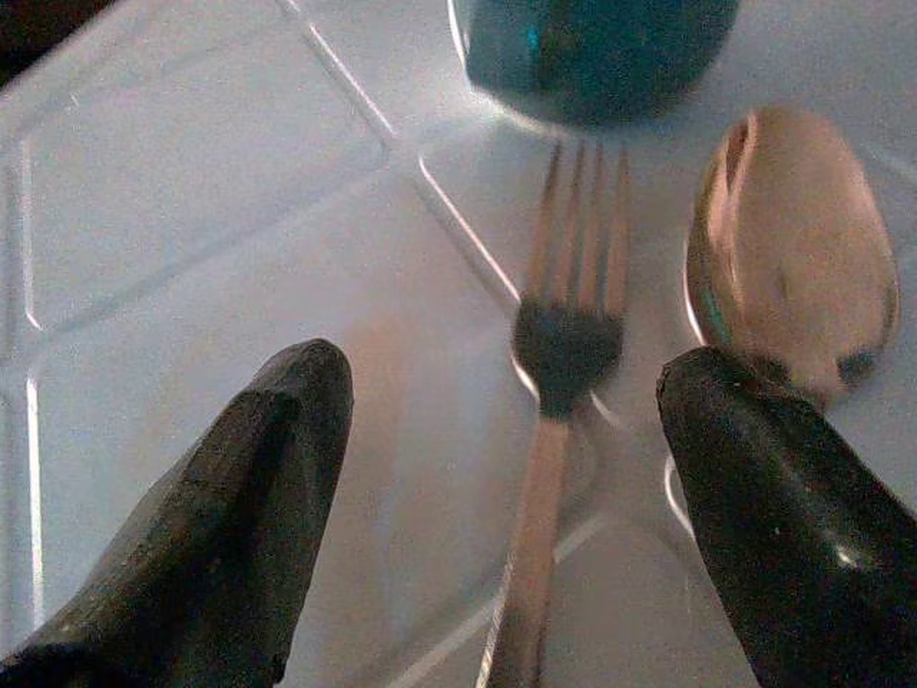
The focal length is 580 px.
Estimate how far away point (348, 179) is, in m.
0.153
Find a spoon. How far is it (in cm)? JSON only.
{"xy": [791, 252], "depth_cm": 10.6}
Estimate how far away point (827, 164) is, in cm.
11.3
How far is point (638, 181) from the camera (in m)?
0.139
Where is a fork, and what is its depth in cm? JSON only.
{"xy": [550, 417], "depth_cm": 10.6}
